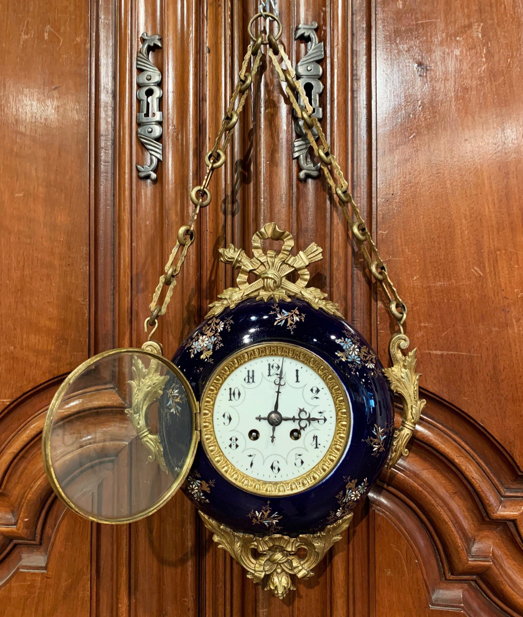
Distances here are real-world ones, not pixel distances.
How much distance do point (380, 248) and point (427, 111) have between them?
183 mm

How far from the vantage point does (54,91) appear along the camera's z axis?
0.68 metres

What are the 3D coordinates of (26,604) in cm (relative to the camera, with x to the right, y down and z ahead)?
(-30, 38, 66)

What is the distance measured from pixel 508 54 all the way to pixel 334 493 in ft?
1.86

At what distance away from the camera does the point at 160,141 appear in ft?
2.17

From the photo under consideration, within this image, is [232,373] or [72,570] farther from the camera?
[72,570]

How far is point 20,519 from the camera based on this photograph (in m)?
0.65

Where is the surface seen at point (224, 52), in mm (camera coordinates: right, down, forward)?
(-48, -332, 659)

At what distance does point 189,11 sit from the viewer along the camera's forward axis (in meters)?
0.66

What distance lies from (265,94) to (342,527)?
1.75ft

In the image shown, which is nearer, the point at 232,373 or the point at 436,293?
the point at 232,373

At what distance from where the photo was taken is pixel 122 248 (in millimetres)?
660

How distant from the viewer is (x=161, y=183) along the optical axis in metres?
0.66

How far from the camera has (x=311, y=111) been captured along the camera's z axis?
1.95ft

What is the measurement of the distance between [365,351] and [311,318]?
0.22 feet

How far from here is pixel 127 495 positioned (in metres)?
0.50

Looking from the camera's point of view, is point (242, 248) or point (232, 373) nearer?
point (232, 373)

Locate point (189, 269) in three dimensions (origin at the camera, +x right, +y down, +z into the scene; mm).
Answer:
(-92, -49, 650)

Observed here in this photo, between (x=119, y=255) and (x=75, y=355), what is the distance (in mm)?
143

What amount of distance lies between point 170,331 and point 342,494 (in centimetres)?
29

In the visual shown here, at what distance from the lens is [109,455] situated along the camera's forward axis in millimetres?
504
